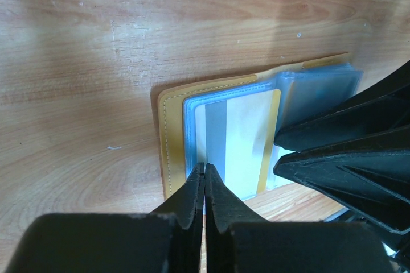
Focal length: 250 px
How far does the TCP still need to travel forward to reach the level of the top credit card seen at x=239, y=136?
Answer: 0.7 in
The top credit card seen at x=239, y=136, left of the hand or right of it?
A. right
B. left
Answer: A
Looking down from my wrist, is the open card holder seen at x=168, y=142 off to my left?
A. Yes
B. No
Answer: A
